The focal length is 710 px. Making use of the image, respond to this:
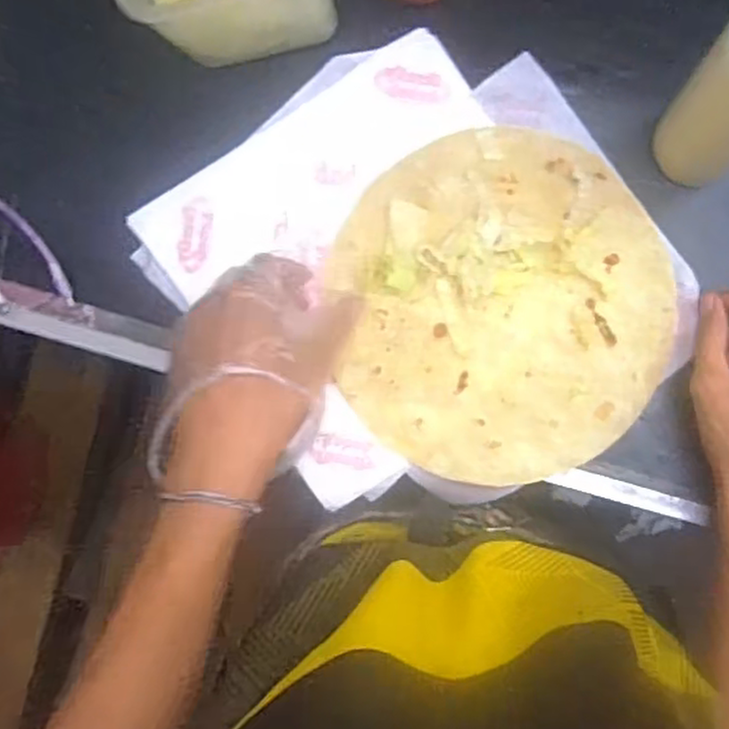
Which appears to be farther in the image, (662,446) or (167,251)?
(167,251)

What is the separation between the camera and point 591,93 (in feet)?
1.667

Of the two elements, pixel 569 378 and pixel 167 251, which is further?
pixel 167 251

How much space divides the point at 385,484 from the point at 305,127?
0.268m

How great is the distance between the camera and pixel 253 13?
49.6 cm

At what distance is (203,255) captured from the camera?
21.76 inches

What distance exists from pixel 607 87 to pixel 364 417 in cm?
30.2

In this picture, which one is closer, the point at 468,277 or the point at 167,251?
the point at 468,277

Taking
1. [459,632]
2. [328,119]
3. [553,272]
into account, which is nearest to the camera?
[459,632]

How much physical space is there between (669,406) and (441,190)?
0.754 ft

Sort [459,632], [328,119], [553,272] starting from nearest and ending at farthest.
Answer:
[459,632] → [553,272] → [328,119]

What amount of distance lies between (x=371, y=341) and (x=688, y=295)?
9.14 inches

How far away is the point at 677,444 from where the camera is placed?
1.603 ft

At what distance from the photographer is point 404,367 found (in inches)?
20.51

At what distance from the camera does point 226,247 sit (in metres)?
0.552

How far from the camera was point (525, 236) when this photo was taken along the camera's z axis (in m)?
0.490

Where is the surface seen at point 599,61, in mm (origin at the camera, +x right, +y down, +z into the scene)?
(177, -228, 510)

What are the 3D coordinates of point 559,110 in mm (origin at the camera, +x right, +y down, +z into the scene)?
(144, -186, 502)

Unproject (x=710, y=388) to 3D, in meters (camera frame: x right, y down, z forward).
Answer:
(0.228, 0.016, 0.437)

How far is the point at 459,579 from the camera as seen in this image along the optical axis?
1.269ft

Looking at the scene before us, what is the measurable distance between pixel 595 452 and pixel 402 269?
7.53 inches

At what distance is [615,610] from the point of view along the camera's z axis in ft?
1.219

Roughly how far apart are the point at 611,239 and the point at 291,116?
25.3cm
